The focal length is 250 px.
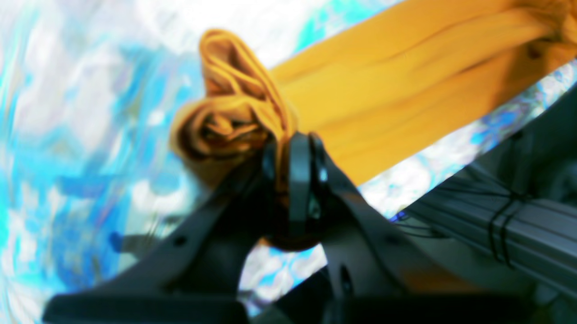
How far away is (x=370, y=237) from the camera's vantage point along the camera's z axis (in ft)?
0.21

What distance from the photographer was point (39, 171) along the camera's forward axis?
0.17 m

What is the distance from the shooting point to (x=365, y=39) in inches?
7.99

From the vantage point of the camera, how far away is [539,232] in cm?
23.4

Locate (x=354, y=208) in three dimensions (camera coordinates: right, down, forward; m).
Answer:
(0.019, 0.014, 0.076)

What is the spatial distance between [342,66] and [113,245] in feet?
0.75

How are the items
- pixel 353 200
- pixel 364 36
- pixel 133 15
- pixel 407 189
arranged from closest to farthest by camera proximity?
pixel 353 200, pixel 133 15, pixel 364 36, pixel 407 189

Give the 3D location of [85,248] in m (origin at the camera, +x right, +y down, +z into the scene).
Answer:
(-0.158, 0.064, 0.184)

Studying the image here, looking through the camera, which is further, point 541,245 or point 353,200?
point 541,245

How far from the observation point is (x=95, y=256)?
0.19 metres

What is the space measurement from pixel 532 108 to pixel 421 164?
0.462 feet

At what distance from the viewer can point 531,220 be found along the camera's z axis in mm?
249

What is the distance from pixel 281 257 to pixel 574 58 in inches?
14.35

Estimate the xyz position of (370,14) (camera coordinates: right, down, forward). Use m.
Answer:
(0.064, -0.126, 0.204)

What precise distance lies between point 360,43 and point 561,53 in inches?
8.65

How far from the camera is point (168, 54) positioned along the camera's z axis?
0.574 ft

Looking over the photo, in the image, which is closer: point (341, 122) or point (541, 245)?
point (341, 122)

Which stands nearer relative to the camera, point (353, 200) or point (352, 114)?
point (353, 200)

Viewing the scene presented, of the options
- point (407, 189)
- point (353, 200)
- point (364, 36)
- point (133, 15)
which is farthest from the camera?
point (407, 189)

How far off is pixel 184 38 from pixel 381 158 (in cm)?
18.6

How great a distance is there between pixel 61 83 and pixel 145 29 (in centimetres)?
6.7

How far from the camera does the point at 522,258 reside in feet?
0.82

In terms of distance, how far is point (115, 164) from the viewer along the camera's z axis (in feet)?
0.59
